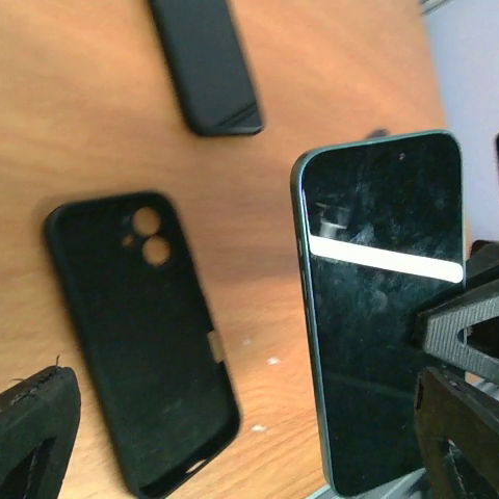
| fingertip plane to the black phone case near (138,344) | 0.097 m |
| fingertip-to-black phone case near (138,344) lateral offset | 0.057 m to the left |
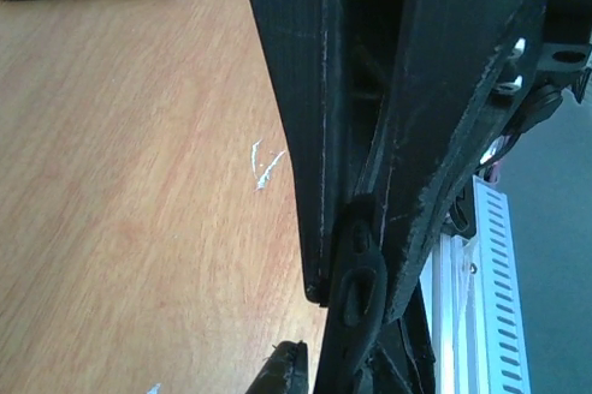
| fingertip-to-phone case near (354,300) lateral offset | 0.005 m to the right |
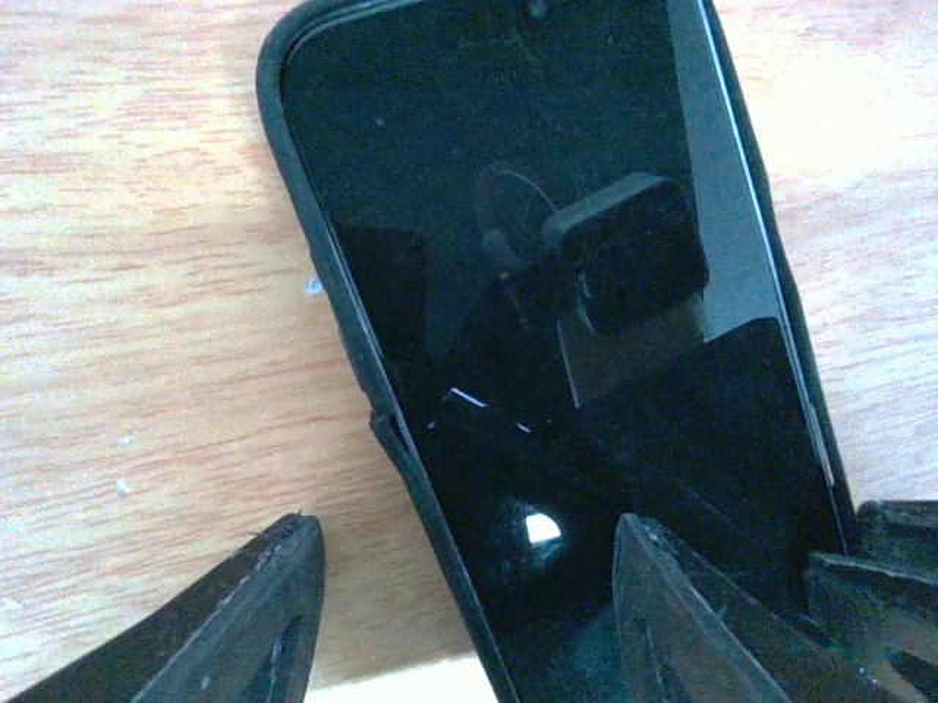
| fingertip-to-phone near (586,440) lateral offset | 0.020 m to the right |
